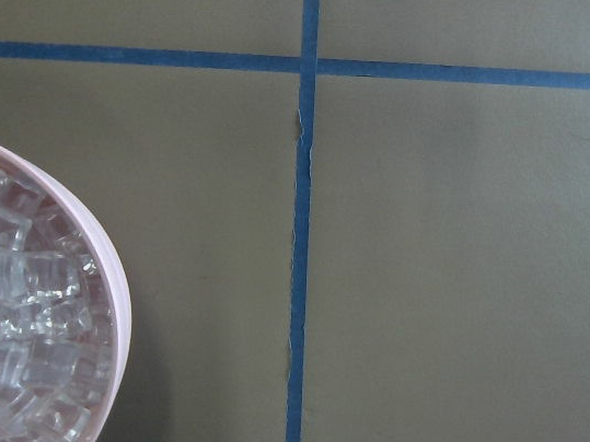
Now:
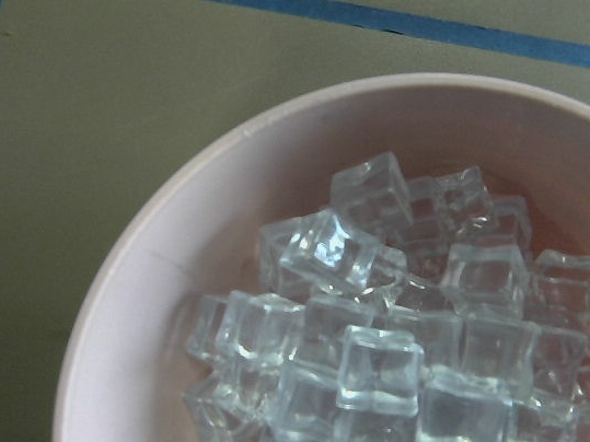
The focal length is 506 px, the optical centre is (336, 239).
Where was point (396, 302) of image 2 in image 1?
out of view
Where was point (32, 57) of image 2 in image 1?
out of view
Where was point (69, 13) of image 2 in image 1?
out of view
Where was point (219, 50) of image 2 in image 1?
out of view
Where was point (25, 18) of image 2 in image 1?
out of view
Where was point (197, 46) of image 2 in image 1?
out of view
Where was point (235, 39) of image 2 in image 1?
out of view
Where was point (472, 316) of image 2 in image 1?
out of view
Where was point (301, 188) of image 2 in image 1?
out of view
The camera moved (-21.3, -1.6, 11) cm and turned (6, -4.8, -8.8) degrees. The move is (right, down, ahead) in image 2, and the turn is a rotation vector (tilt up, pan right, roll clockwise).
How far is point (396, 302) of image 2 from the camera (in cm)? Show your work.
Match in image 1: out of view, so can't triangulate
Depth by eye ≈ 18.0 cm
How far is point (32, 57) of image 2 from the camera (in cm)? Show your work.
Match in image 1: out of view, so can't triangulate
Depth by eye ≈ 23.8 cm
